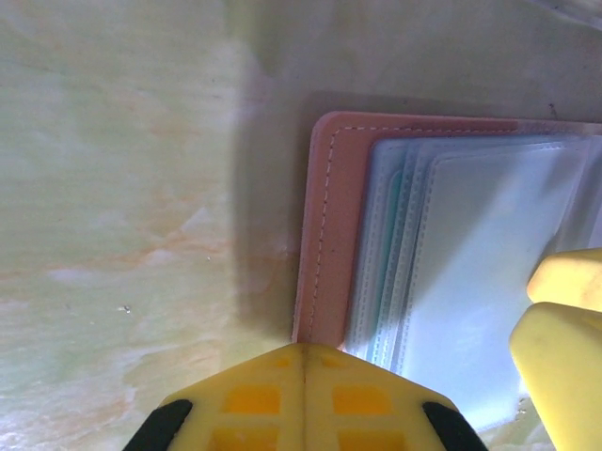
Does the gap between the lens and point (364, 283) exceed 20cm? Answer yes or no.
no

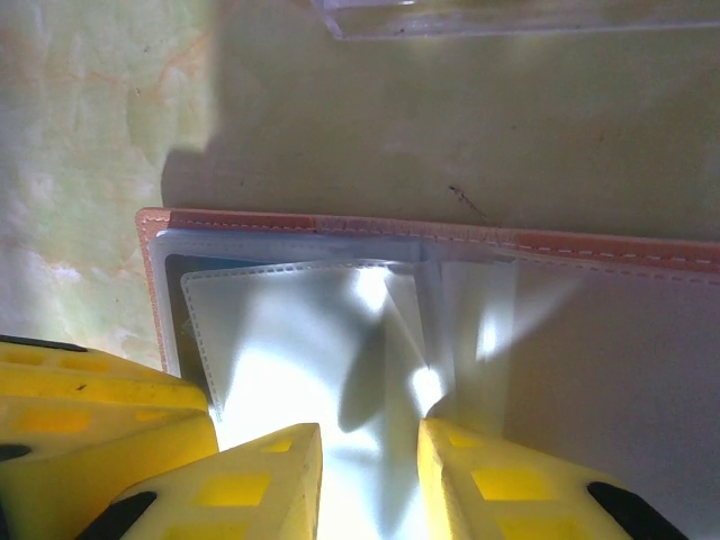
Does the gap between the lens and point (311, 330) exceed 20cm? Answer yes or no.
no

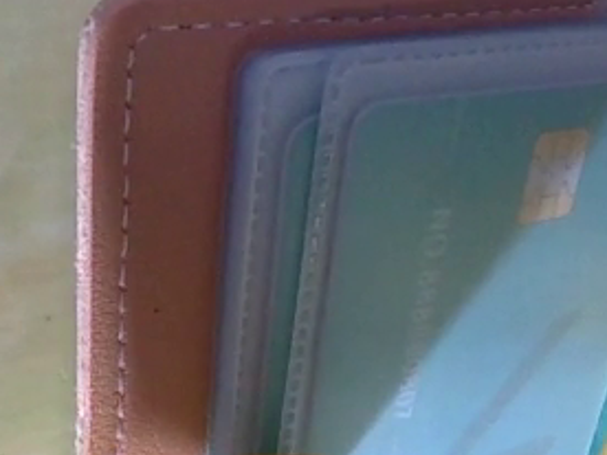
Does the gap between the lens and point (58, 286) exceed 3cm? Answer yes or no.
yes

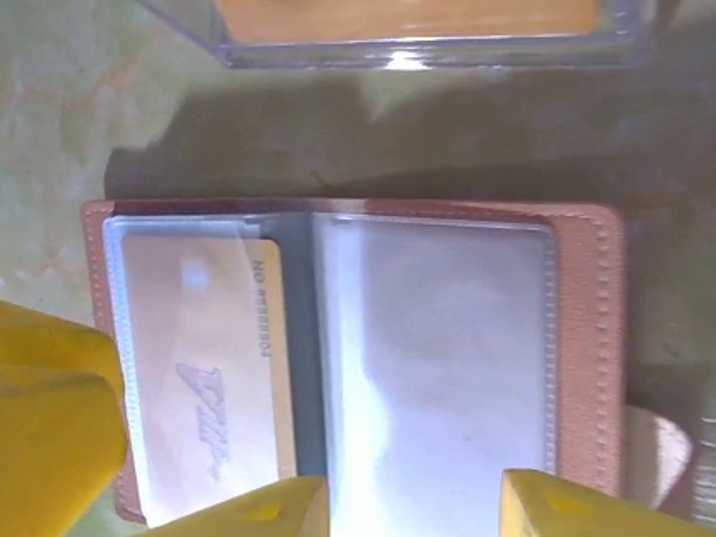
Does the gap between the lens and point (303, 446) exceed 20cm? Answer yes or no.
no

